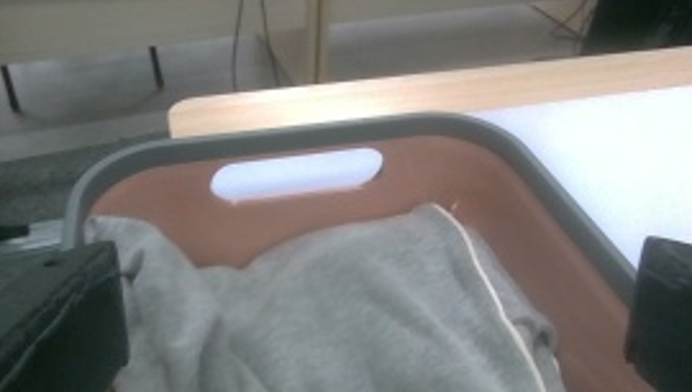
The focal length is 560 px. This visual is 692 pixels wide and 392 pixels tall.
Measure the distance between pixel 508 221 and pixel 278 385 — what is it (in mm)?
130

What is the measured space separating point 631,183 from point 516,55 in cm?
174.6

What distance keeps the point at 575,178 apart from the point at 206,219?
0.857ft

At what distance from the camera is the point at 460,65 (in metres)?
1.911

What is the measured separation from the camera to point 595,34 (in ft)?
5.420

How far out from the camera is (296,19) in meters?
1.527

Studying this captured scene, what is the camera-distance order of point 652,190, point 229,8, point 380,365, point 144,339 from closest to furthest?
point 144,339 → point 380,365 → point 652,190 → point 229,8

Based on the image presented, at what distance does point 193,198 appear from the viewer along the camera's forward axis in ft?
0.840

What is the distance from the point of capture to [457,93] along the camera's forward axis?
1.677 feet

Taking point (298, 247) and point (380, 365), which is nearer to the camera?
point (380, 365)

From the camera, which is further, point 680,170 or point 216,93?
point 216,93

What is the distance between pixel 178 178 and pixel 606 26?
1660 millimetres

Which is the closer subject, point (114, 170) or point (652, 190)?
point (114, 170)

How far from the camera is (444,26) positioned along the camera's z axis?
2.125 meters

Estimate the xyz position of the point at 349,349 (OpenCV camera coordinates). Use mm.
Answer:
(1, 63, 224)

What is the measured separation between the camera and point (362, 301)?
0.778ft

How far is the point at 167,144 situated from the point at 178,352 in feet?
0.321

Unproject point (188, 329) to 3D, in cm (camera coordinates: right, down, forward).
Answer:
(-5.5, 4.6, 18.8)

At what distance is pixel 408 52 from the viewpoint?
196.1 cm

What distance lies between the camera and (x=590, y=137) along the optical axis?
17.08 inches

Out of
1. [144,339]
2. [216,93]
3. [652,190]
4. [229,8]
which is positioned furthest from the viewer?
[216,93]

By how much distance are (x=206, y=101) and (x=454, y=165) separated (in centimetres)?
26.9

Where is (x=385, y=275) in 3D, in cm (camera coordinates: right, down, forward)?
(1.7, 3.5, 24.3)
